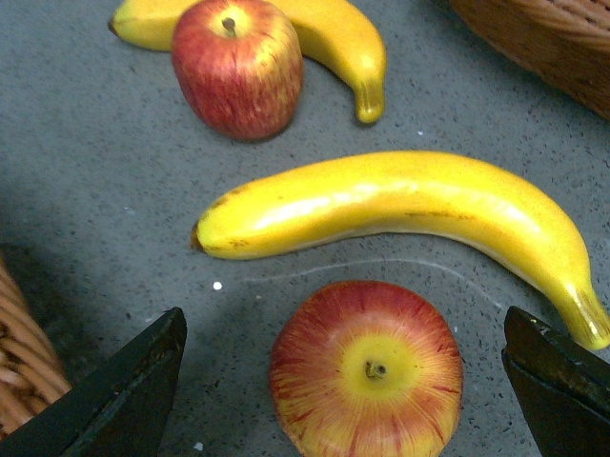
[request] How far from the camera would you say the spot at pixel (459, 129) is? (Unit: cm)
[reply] roughly 23.8 centimeters
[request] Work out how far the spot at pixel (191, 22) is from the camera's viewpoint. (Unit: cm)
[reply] roughly 19.0 centimeters
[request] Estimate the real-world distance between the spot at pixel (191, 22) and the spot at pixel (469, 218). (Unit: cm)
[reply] roughly 16.8 centimeters
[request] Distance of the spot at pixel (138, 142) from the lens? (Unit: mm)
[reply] roughly 236 millimeters
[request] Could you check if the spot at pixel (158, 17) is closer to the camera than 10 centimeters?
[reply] no
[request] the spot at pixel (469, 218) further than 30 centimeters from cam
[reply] no
